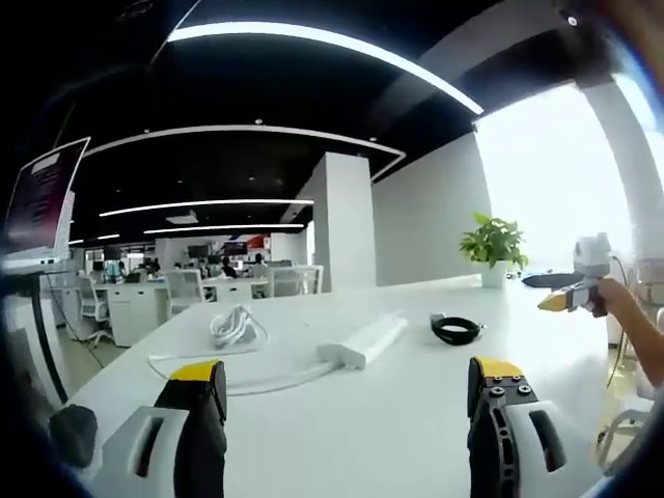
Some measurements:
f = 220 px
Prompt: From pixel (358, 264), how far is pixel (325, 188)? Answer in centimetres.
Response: Approx. 112.9 centimetres.

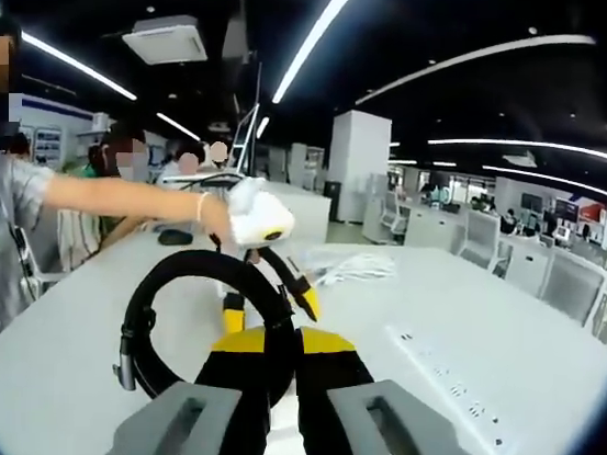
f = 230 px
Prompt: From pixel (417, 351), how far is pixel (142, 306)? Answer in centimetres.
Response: Approx. 33.1 centimetres.

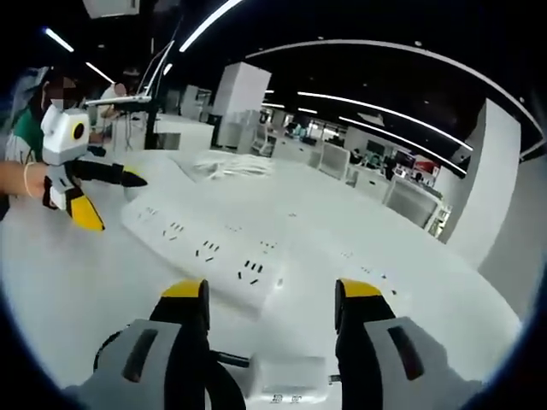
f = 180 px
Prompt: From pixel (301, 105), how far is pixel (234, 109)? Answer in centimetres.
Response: Approx. 194.3 centimetres.

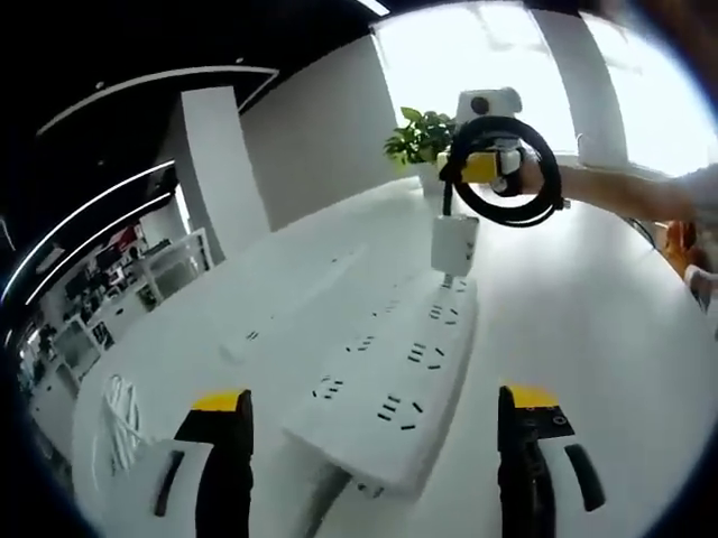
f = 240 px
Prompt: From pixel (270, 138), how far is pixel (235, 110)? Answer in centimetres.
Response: Approx. 69.8 centimetres.

